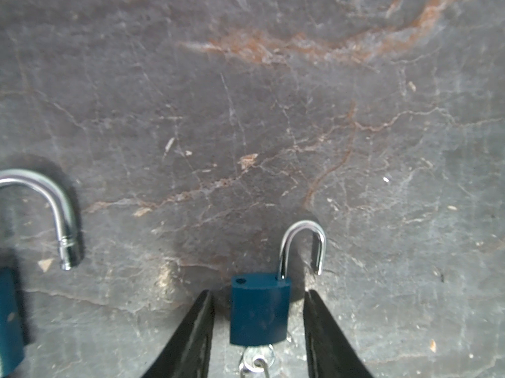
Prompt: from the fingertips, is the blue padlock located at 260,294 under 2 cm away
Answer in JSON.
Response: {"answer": true}

